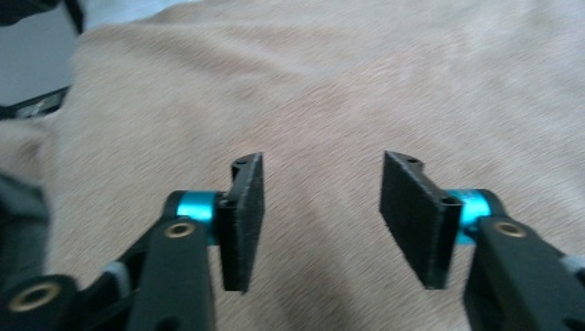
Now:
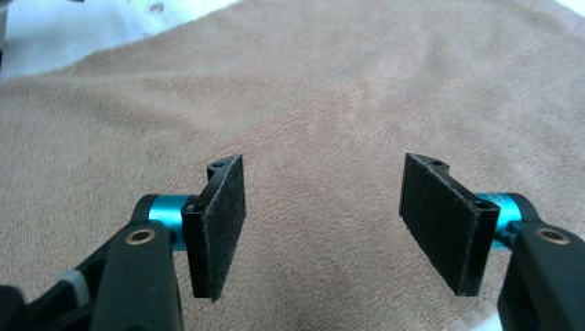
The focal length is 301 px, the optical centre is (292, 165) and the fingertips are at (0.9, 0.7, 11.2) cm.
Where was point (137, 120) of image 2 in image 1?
[222, 64]
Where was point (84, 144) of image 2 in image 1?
[171, 84]
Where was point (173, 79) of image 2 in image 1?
[256, 28]
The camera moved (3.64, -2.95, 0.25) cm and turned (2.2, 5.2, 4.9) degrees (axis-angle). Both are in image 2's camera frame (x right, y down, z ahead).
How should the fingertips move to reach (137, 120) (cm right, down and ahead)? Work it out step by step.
Same point in image 1: (222, 64)
Lens distortion: small
Corrected for the turn = (222, 64) rotated by (-2.2, -5.2, -4.9) degrees = (185, 82)
Parallax in x = 185 − 137 = 48 px
Pixels from centre = 185 − 292 = -107 px
Depth = (focal length × move right − pixels from centre × move ahead) ÷ parallax = (301 × 3.64 − (-107) × 0.25) ÷ 48 = (1095.64 − (-26.75)) ÷ 48 = 1122.39 ÷ 48 = 23.4 cm
Right of the camera = (x − centre x) × depth ÷ focal length = (137 − 292) × 23.4 ÷ 301 = -12.0 cm
Down from the camera = (y − centre y) × depth ÷ focal length = (120 − 165) × 23.4 ÷ 301 = -3.5 cm
Offset = (right, down, depth) − fingertips = (-12.0, -3.5, 23.4) − (0.9, 0.7, 11.2) = (-12.9, -4.2, 12.2) cm
Would the fingertips close on that exact spot? no
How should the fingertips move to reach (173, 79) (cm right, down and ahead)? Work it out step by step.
Same point in image 1: (256, 28)
Lens distortion: small
Corrected for the turn = (256, 28) rotated by (-2.2, -5.2, -4.9) degrees = (218, 44)
Parallax in x = 218 − 173 = 45 px
Pixels from centre = 218 − 292 = -74 px
Depth = (focal length × move right − pixels from centre × move ahead) ÷ parallax = (301 × 3.64 − (-74) × 0.25) ÷ 45 = (1095.64 − (-18.5)) ÷ 45 = 1114.14 ÷ 45 = 24.8 cm
Right of the camera = (x − centre x) × depth ÷ focal length = (173 − 292) × 24.8 ÷ 301 = -9.8 cm
Down from the camera = (y − centre y) × depth ÷ focal length = (79 − 165) × 24.8 ÷ 301 = -7.1 cm
Offset = (right, down, depth) − fingertips = (-9.8, -7.1, 24.8) − (0.9, 0.7, 11.2) = (-10.7, -7.8, 13.6) cm
Would the fingertips close on that exact spot? no
